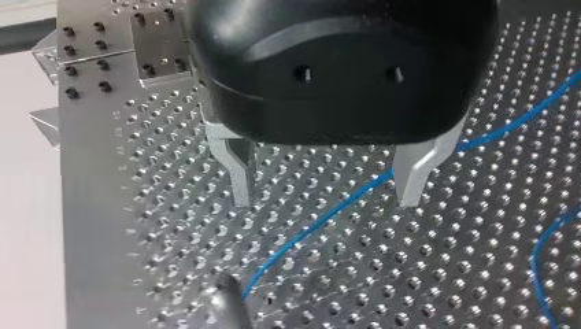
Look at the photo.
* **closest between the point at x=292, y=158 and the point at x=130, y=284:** point at x=130, y=284
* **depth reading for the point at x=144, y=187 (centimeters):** 33
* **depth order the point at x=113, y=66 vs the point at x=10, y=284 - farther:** point at x=113, y=66
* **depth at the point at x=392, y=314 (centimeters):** 28
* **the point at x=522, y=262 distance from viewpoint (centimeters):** 30
